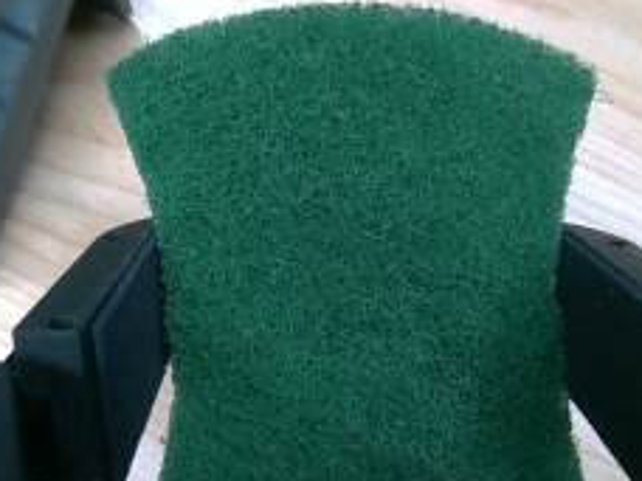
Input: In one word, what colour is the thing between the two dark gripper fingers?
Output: Green
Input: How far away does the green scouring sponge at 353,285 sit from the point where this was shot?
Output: Approx. 8.1 centimeters
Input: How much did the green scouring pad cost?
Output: Can't tell from the photo
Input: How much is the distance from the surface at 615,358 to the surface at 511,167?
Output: Approx. 2.8 centimeters
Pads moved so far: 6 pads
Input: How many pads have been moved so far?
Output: 6 pads
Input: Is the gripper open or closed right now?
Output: Open, around the green pad
